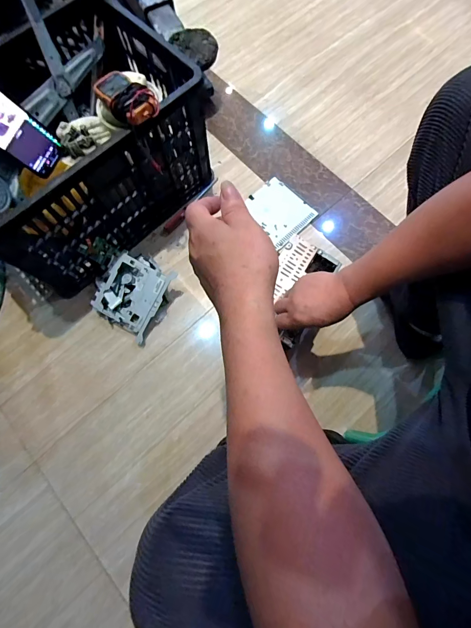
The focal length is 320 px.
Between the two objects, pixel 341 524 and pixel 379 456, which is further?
pixel 379 456

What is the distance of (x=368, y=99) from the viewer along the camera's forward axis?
900 millimetres

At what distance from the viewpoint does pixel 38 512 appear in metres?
0.675

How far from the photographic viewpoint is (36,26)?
560mm

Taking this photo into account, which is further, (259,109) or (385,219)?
(259,109)

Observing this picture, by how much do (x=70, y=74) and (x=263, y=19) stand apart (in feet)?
2.390

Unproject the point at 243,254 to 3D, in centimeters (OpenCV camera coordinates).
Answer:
(0.7, -4.6, 24.6)

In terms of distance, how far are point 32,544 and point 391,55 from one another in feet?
5.104

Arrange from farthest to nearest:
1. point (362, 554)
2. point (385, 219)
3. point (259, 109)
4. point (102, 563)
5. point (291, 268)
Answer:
point (259, 109) > point (385, 219) > point (102, 563) > point (291, 268) > point (362, 554)

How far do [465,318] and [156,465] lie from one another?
619 mm

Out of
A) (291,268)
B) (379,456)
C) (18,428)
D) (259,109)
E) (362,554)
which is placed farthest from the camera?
(259,109)

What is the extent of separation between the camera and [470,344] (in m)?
0.379

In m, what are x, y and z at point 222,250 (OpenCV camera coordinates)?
(-0.009, -0.050, 0.249)

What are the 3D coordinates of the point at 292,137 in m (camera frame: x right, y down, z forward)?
(0.160, -0.490, 0.871)

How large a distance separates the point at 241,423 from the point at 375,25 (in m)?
1.339

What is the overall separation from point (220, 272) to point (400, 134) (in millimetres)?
896

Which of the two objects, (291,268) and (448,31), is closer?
(291,268)

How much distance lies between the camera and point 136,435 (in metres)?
0.702

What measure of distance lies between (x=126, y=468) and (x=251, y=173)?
30.03 inches

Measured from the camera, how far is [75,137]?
593mm

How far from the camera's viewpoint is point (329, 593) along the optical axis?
163mm

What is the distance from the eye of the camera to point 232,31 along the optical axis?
0.984 m

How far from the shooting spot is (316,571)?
0.552 ft
